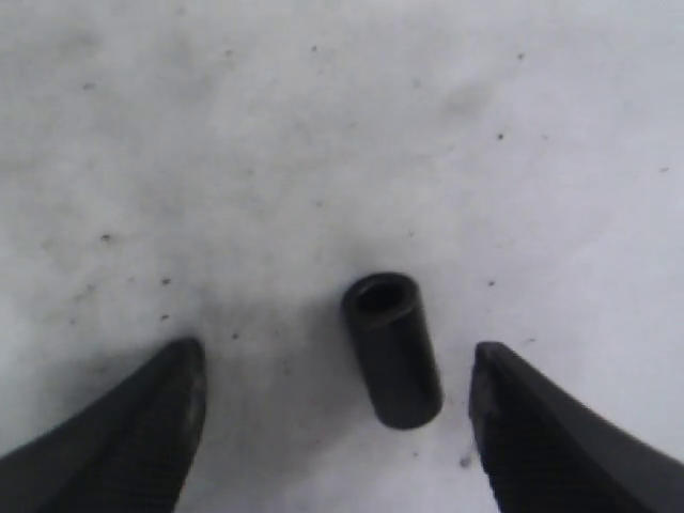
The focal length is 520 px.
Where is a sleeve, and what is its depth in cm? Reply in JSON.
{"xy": [392, 348], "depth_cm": 12.0}
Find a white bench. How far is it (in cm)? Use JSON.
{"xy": [322, 128], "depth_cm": 10.4}
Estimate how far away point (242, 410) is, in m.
0.13
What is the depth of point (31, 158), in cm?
9.2
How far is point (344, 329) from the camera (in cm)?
12.8
